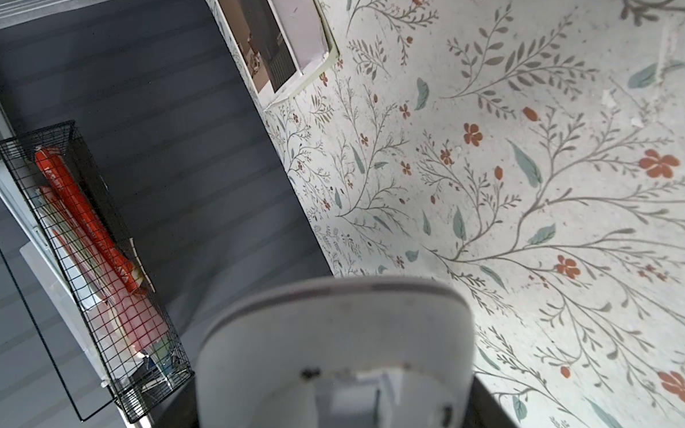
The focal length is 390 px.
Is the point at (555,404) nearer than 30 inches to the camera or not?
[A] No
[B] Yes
B
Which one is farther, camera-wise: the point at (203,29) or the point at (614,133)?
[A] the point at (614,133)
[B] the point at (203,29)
B
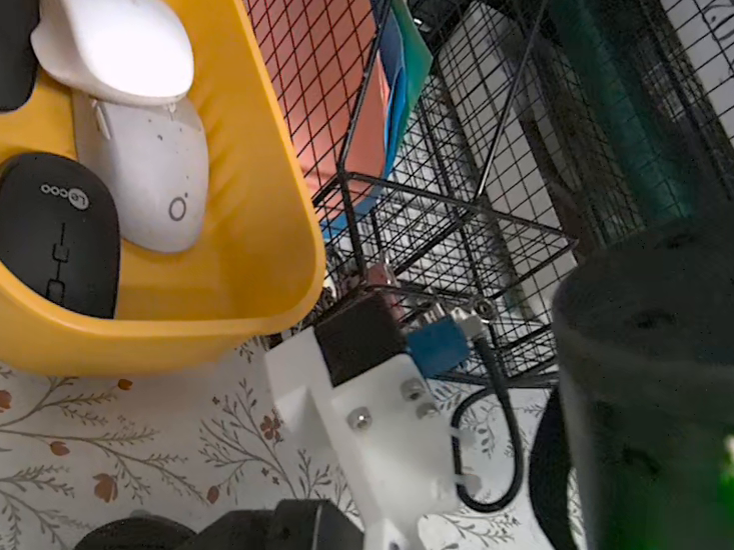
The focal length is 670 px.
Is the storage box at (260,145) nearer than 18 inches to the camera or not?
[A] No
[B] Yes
B
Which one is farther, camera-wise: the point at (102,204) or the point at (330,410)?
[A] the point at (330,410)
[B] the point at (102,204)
B
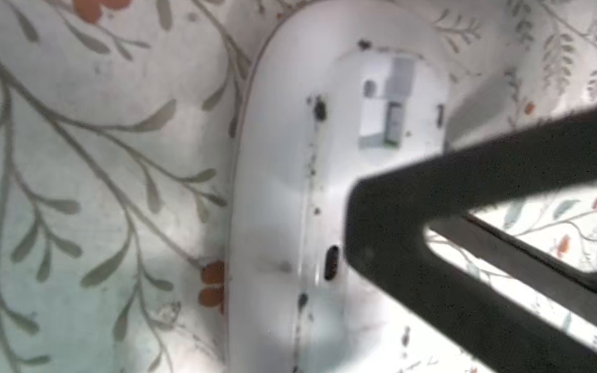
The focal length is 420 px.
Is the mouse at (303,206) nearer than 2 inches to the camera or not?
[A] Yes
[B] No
B
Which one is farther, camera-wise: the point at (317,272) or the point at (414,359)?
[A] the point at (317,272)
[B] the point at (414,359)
B
